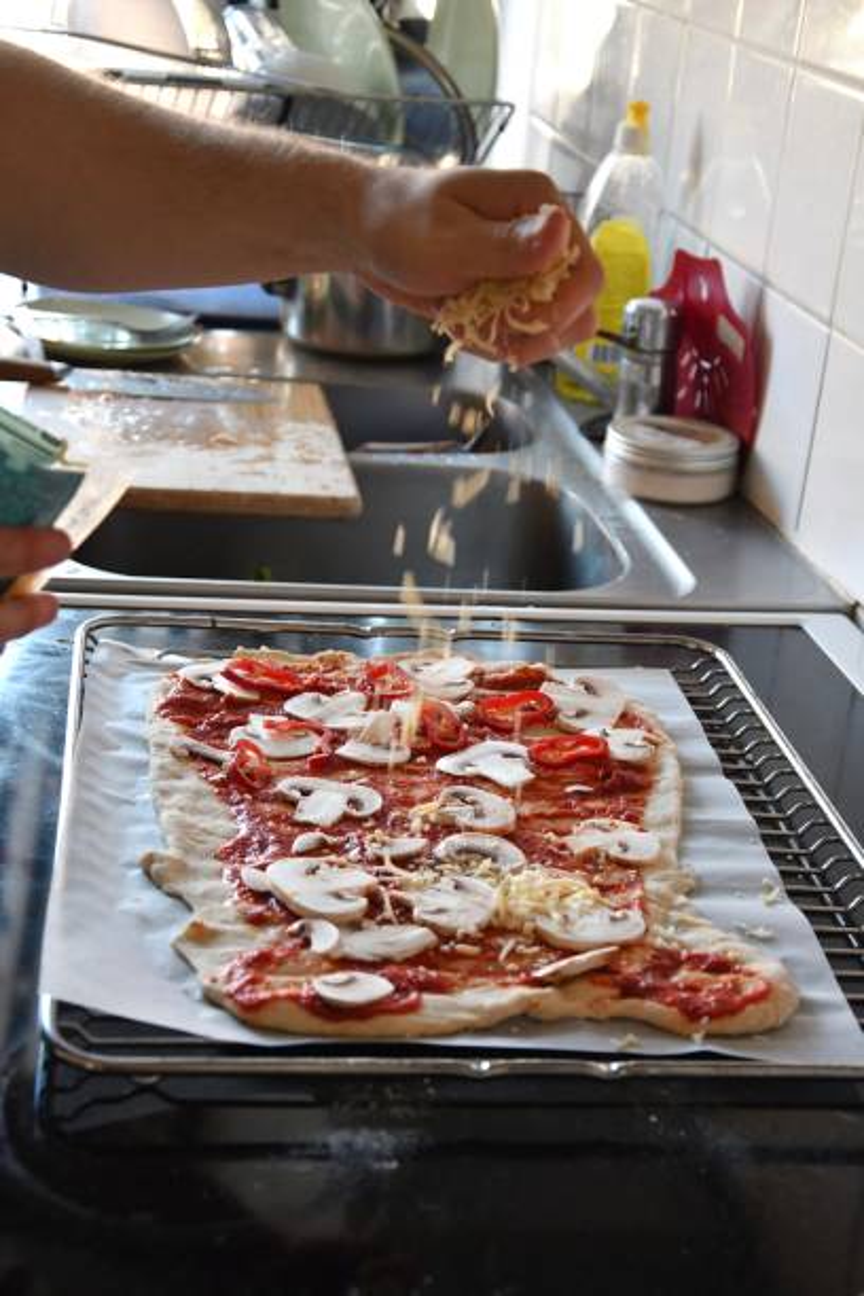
Q1. farther from camera: the rectangular pizza or the metal tin?
A1. the metal tin

Q2. Can you measure point (335, 24) to the clear plastic bottle @ (619, 236)?
A2. 45 centimetres

Q3. For this image, determine the depth of the stainless steel pot.
A3. 242 centimetres

Q4. Estimate the distance between the camera and the mushroom slice @ (320, 888).
A4. 146 centimetres

Q5. Estimate how far the stainless steel pot @ (350, 318) lies from the rectangular pizza @ (437, 852) in the physical scene.
A5. 99 centimetres

Q6. Is the clear plastic bottle @ (619, 236) at a shallower depth than point (1, 733)? Answer yes or no.
A6. no

Q7. I'm wondering how far the mushroom slice @ (320, 888) is from the metal tin @ (672, 460).
A7. 65 centimetres

Q8. Give me the range from the camera to point (498, 973).
A8. 143 centimetres

